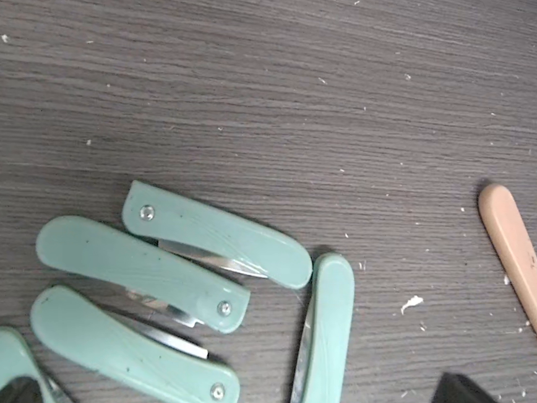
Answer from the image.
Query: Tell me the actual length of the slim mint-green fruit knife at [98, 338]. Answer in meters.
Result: 0.097 meters
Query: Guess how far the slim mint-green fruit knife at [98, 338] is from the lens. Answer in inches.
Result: 6.8 inches
